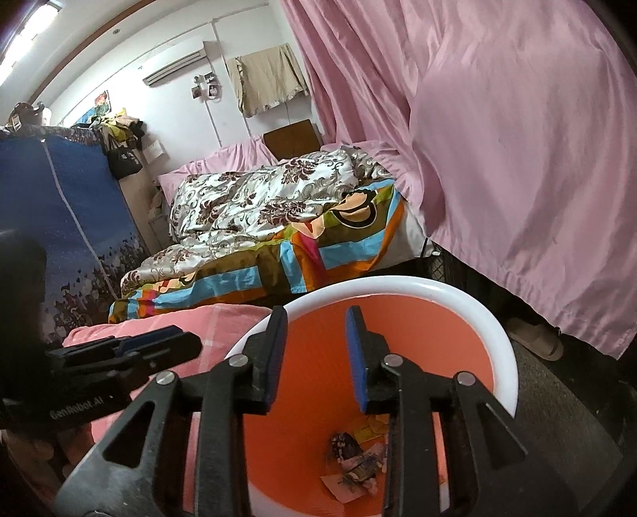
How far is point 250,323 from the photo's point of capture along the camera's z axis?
36.8cm

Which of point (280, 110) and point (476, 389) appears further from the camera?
point (280, 110)

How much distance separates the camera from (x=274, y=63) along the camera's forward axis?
204.7cm

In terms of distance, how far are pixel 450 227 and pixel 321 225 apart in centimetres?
33.8

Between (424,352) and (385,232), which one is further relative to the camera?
(385,232)

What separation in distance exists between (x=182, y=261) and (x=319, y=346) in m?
0.73

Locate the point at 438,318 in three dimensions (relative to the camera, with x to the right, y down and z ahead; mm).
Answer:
(134, 70, 231)

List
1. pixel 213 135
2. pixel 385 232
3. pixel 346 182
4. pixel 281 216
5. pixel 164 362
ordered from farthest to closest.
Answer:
pixel 213 135 → pixel 346 182 → pixel 281 216 → pixel 385 232 → pixel 164 362

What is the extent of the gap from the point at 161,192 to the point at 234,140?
96.3 centimetres

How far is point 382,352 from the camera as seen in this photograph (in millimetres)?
86

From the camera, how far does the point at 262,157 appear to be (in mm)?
2336

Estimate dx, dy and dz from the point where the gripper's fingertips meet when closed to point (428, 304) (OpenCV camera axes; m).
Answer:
(0.124, 0.020, 0.112)

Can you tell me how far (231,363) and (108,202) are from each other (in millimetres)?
2048

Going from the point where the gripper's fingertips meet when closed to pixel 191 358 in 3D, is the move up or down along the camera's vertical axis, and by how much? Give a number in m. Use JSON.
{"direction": "down", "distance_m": 0.034}

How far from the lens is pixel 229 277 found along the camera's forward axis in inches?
26.04

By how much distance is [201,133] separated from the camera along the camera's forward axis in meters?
2.27

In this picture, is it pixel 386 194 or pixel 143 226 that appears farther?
pixel 143 226

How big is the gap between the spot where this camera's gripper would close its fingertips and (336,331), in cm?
18.7

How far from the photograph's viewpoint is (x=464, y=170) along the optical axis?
1.177ft

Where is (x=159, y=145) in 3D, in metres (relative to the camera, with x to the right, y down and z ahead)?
(-1.751, -1.218, 2.168)

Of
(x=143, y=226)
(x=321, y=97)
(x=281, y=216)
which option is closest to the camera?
(x=281, y=216)

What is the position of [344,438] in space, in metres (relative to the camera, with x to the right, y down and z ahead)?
(0.056, 0.332, 0.343)

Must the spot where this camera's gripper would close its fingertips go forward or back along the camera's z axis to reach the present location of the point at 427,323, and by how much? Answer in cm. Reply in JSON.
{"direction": "forward", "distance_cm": 11.6}

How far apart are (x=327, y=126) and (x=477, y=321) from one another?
1959 millimetres

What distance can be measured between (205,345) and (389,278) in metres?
0.24

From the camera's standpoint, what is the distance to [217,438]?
4.5 cm

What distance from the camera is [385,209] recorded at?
0.64 meters
